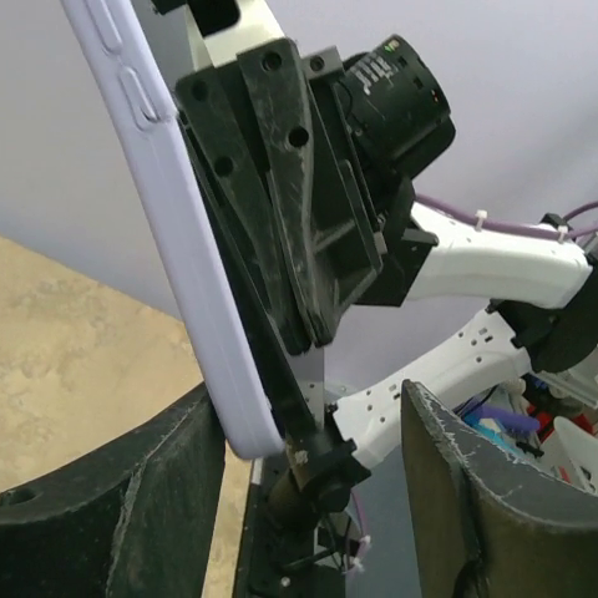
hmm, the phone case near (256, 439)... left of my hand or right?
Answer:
Left
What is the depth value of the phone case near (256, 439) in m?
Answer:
0.120 meters
